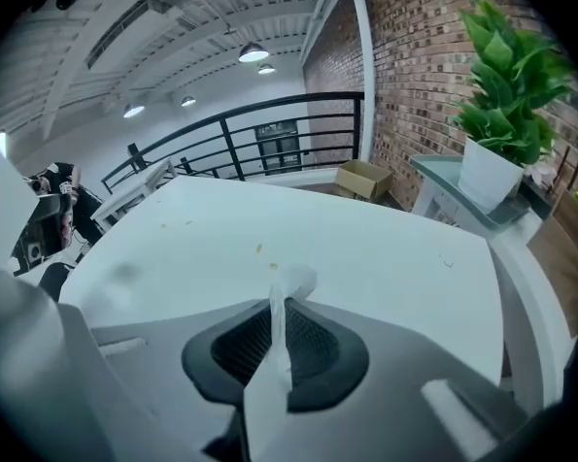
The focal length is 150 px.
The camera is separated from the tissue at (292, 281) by 13.3 cm.
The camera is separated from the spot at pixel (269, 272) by 14.1 cm.
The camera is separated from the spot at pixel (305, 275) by 13.5 cm.
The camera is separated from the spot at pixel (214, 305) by 12.7 cm.
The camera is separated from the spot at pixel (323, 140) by 339.3 cm.
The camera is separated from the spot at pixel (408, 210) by 98.1 cm.
